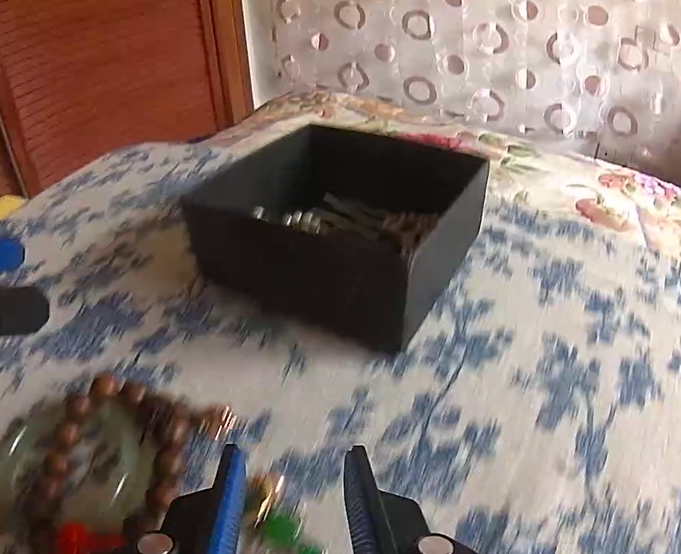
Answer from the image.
what depth is the black open box at (334,251) at
Answer in millimeters. Roughly is fine. Format: JSON
Answer: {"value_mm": 188}
What's the distance to the spot at (674,423) from the camera position? Answer in millimeters. Roughly is fine. Format: JSON
Answer: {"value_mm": 168}
Estimate, in the real 3D scene, the distance from the black open box at (334,251) to the spot at (189,132). Answer in millimeters. Roughly is fine. Format: JSON
Answer: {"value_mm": 1238}
